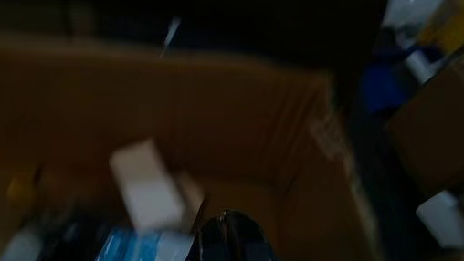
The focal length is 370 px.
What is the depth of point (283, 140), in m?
0.353
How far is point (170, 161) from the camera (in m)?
0.393
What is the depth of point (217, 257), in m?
0.080
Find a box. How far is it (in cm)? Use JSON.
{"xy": [437, 133], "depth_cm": 88.0}
